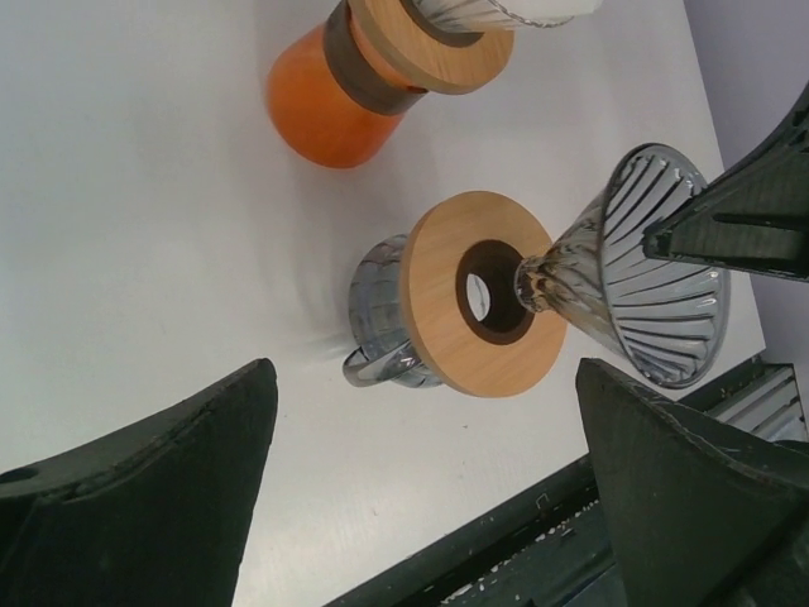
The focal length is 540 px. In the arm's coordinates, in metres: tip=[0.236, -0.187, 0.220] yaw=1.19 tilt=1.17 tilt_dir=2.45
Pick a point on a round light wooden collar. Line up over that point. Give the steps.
Round light wooden collar: at (491, 357)
Spot straight below the gripper: (221, 392)
Error right in the image: about 0.119 m
Error up in the image: about 0.017 m
Image right, in the arm's axes = (cos(yaw), sin(yaw)) = (cos(1.19), sin(1.19)) = (0.372, 0.928)
Image up, in the arm's axes = (-sin(yaw), cos(yaw)) = (-0.928, 0.372)
Move = error right * image right + error up * image up = 0.119 * (0.372, 0.928) + 0.017 * (-0.928, 0.372) = (0.028, 0.117) m
New position = tip + move = (0.236, -0.187) + (0.028, 0.117) = (0.264, -0.070) m
Distance to move = sqrt(0.028^2 + 0.117^2) = 0.120 m
Lined up to begin with (within 0.02 m)? 0.120 >= 0.02, so no
